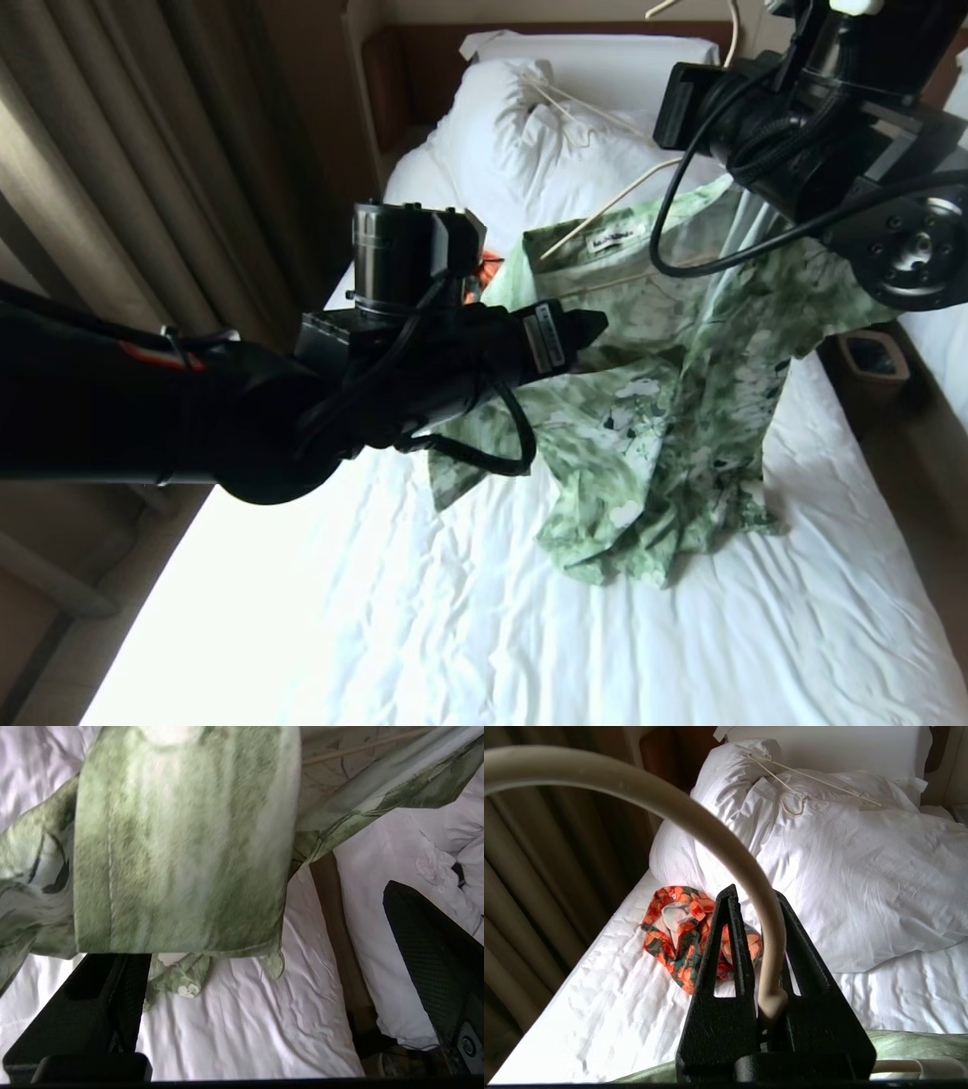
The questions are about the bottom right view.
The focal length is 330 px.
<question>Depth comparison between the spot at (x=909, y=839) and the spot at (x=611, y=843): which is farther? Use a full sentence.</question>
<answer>Measured from the camera, the farther of the spot at (x=909, y=839) and the spot at (x=611, y=843) is the spot at (x=611, y=843).</answer>
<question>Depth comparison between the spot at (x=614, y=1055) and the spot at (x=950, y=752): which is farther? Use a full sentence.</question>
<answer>Measured from the camera, the farther of the spot at (x=614, y=1055) and the spot at (x=950, y=752) is the spot at (x=950, y=752).</answer>
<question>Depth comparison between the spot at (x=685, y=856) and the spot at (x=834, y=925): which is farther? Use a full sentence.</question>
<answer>Measured from the camera, the farther of the spot at (x=685, y=856) and the spot at (x=834, y=925) is the spot at (x=685, y=856).</answer>
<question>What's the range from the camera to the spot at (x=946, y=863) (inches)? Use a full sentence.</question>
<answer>The spot at (x=946, y=863) appears at a camera distance of 29.6 inches.</answer>
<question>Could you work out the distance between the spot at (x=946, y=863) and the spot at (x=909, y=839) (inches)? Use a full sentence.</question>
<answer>distance from the spot at (x=946, y=863) to the spot at (x=909, y=839) is roughly 3.9 inches</answer>
